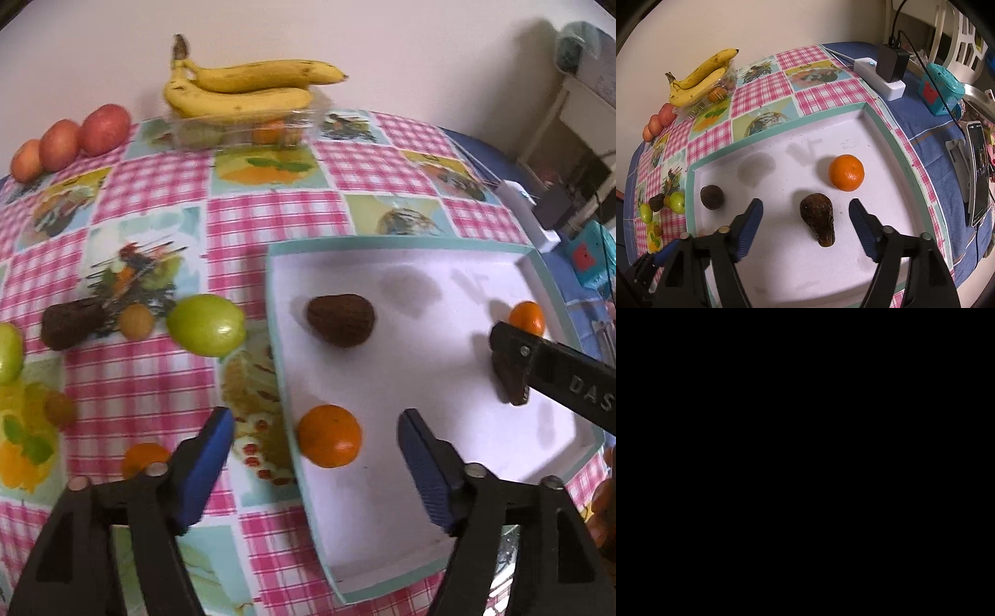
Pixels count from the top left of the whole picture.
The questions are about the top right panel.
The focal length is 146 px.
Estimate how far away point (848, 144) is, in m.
0.187
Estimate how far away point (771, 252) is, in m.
0.144
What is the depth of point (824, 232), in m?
0.126
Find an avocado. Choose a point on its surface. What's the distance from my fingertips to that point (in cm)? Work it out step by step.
Where the fingertips would meet: pixel (806, 203), depth ≈ 12.9 cm
Avocado: pixel (818, 219), depth ≈ 12.7 cm
Forward = object depth − fingertip depth = 12.7 − 12.9 = -0.2 cm
Right of the fingertips ≈ 1.2 cm
Down from the fingertips ≈ 1.6 cm
Distance = √(forward² + right² + down²) = √((-0.2)² + 1.2² + 1.6²) = 2.0 cm
